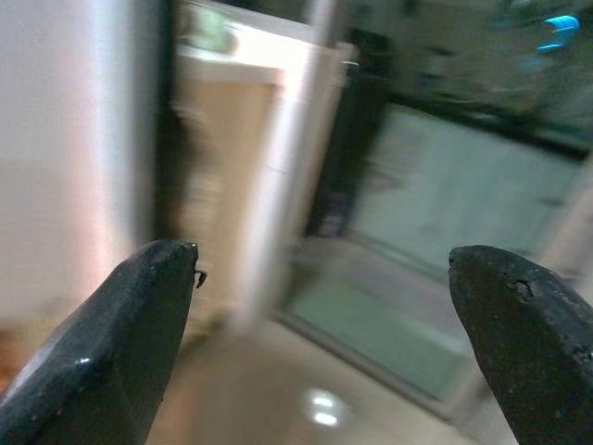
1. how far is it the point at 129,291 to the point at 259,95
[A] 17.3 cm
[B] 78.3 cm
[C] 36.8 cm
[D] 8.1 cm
[B] 78.3 cm
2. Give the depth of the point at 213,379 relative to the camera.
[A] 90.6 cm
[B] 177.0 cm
[A] 90.6 cm
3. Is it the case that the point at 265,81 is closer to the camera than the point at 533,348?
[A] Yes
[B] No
[B] No
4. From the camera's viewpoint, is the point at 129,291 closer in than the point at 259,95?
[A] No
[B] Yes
[B] Yes
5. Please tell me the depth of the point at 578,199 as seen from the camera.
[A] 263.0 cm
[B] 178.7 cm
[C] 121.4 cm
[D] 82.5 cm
[D] 82.5 cm
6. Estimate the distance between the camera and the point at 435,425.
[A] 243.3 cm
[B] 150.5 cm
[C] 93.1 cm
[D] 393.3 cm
[C] 93.1 cm
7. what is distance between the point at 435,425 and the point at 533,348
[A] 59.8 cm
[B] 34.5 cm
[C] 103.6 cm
[C] 103.6 cm
